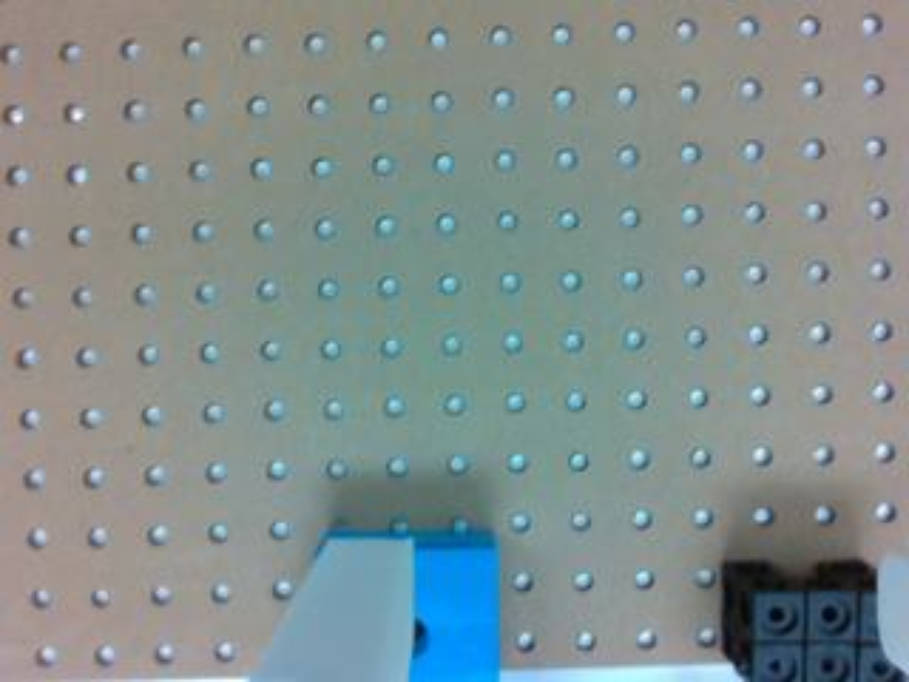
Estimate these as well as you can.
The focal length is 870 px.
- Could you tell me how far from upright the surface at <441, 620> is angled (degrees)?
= 88
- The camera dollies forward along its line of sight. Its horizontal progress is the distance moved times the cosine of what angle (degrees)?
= 88
